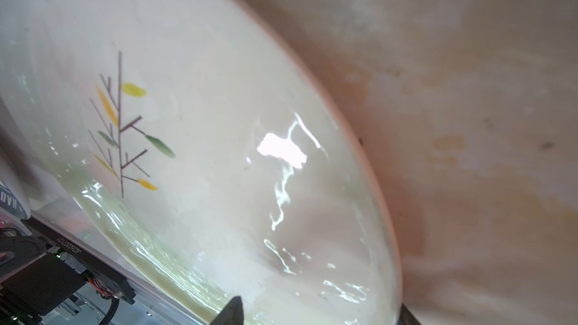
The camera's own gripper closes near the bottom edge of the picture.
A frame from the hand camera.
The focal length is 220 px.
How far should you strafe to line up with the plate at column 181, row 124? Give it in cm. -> For the fingers to line up with the plate at column 181, row 124, the hand should shift 4.3 cm to the left.
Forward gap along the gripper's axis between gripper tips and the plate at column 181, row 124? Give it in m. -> The forward offset of the plate at column 181, row 124 from the gripper's fingertips along the gripper's axis is 0.009 m.
